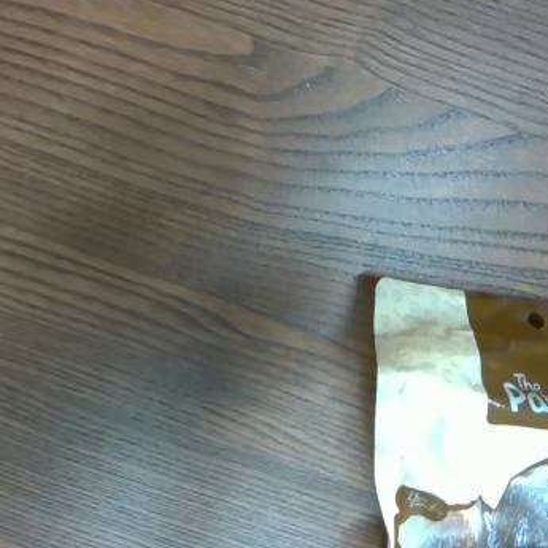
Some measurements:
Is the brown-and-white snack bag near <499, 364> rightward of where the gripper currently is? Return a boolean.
True
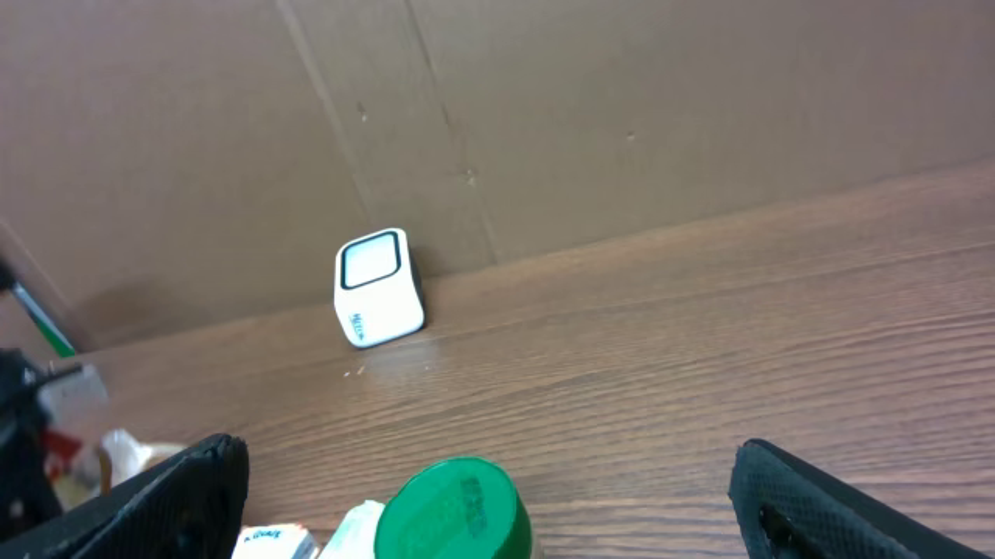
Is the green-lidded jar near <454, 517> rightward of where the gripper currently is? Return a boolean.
False
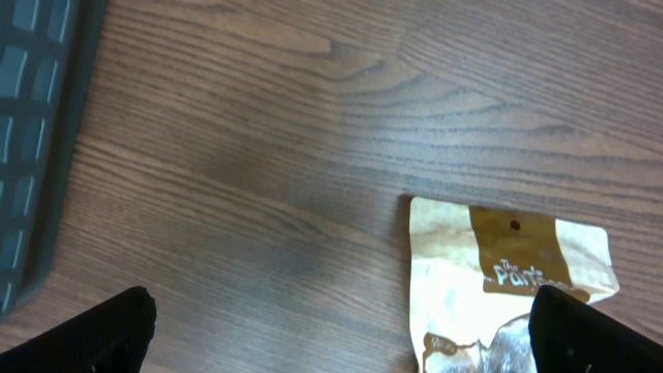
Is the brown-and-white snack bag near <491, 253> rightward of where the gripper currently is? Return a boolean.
True
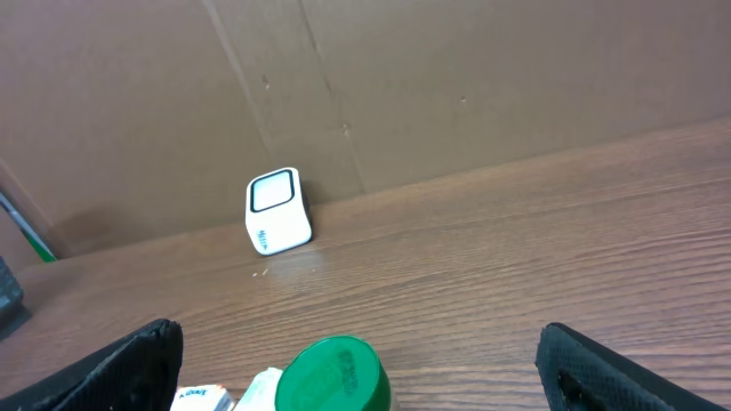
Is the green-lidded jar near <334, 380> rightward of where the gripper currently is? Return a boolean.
False
